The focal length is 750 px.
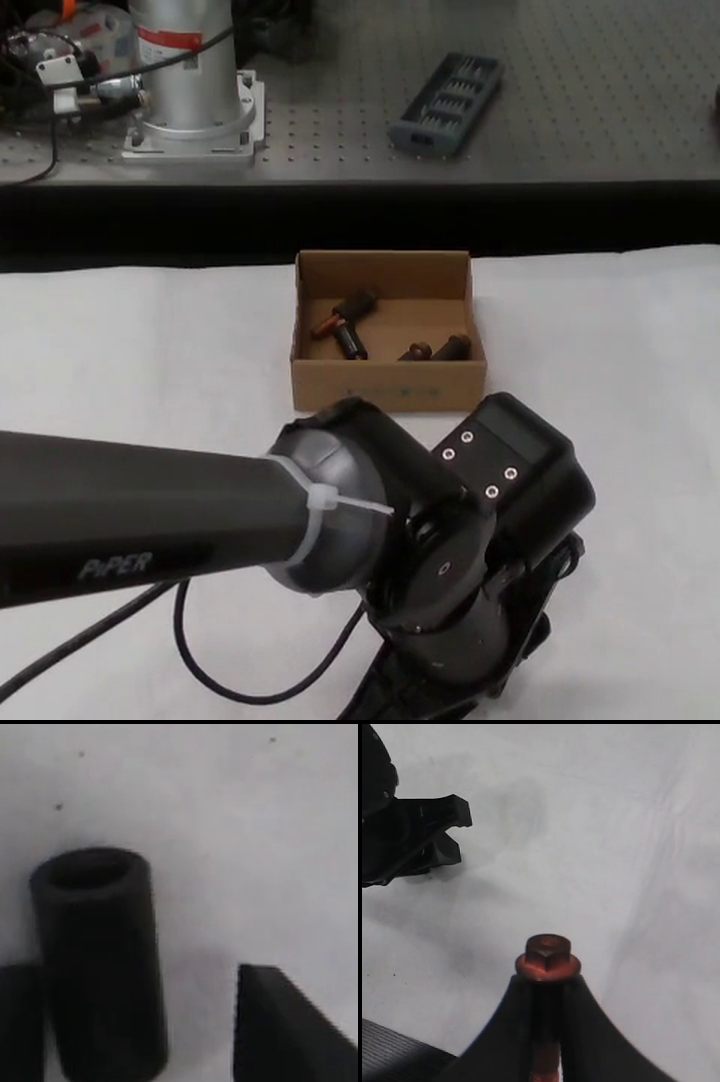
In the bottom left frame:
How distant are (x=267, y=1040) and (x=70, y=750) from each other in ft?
0.16

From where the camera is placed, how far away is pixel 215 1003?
141mm

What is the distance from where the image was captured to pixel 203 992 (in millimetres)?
139

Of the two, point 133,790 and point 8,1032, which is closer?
point 8,1032

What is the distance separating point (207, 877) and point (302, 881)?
2.0 cm

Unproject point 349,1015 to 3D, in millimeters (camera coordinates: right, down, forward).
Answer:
(34, 22, 157)

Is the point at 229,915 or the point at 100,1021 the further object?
the point at 229,915

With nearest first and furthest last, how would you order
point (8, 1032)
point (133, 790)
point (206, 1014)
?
point (8, 1032) < point (133, 790) < point (206, 1014)

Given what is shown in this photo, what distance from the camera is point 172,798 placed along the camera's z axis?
0.397ft

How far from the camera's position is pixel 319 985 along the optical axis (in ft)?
0.49

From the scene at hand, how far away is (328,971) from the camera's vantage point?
0.493ft

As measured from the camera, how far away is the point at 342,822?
0.451 ft

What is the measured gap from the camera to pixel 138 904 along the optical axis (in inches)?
4.28

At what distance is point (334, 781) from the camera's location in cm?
13.3

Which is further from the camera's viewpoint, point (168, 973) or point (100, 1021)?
point (168, 973)

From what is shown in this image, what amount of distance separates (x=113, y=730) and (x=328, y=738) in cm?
4.0

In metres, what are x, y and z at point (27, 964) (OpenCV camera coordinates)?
(-0.024, 0.010, 0.121)

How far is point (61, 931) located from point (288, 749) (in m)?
0.05

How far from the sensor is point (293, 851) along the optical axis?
0.14 meters

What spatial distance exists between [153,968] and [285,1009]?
2.4 cm

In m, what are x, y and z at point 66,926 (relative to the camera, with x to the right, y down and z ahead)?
(-0.016, 0.003, 0.106)

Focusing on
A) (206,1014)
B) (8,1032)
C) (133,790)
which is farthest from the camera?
(206,1014)

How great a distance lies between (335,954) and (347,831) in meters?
0.03
